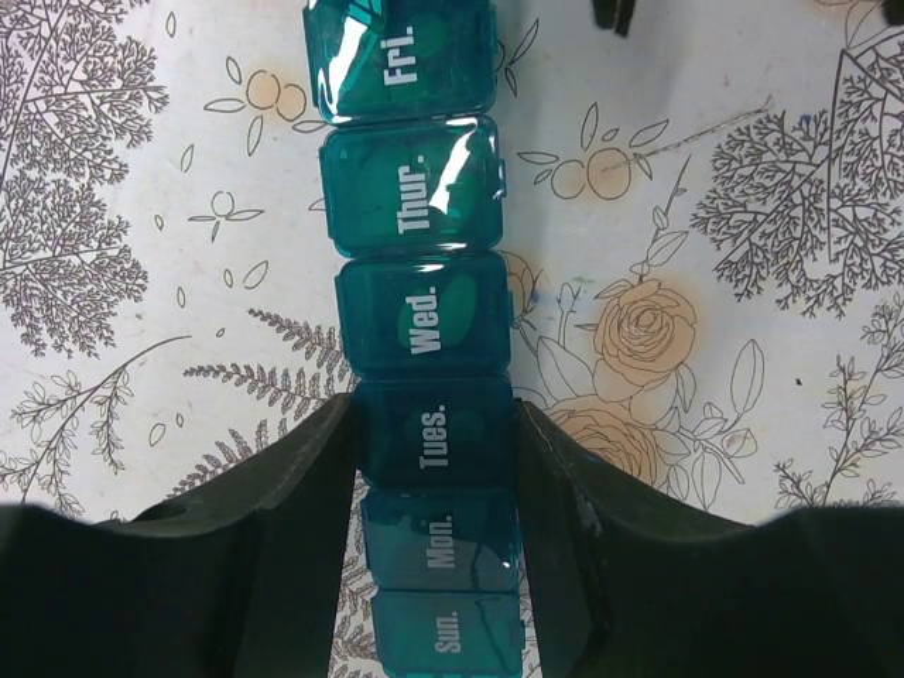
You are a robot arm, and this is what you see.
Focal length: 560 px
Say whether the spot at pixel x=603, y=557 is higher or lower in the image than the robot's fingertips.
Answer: The spot at pixel x=603, y=557 is lower in the image.
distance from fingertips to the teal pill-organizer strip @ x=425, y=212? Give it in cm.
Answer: About 5.4cm straight-line.
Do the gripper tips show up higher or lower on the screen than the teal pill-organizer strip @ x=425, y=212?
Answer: In the image, the gripper tips appear lower than the teal pill-organizer strip @ x=425, y=212.
